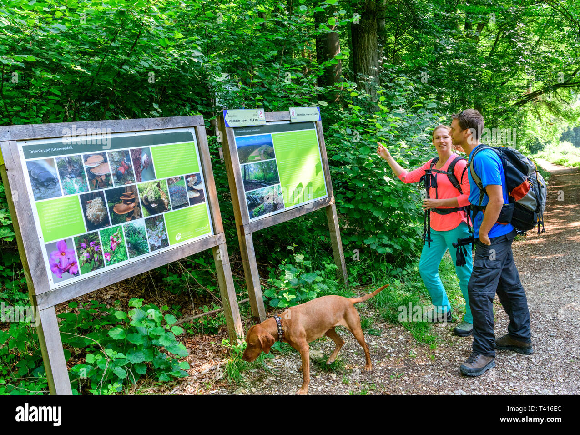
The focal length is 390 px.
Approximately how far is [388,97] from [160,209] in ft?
18.9

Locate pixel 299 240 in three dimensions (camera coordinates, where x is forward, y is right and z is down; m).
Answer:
(6.18, 0.14, 0.37)

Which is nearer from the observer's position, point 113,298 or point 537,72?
point 113,298

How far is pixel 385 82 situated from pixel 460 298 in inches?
216

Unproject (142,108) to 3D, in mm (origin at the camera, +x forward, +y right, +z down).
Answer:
(4816, -1831, -1354)

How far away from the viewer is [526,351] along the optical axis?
13.0ft

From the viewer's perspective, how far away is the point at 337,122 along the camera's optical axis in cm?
644

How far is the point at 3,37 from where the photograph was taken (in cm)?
323

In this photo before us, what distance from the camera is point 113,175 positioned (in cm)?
307

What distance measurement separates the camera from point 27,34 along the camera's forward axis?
335 centimetres

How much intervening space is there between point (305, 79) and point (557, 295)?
4.69 m

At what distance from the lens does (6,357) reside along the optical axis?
352 centimetres

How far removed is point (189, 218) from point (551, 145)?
1745 inches

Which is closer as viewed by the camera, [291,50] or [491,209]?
[491,209]

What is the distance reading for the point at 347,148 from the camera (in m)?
6.04

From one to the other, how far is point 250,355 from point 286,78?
12.5ft

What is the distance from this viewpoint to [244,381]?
344 centimetres

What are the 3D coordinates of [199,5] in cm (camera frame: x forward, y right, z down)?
(483, -112, -263)

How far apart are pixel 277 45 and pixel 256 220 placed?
3.25 metres

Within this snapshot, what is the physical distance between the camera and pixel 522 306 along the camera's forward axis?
155 inches
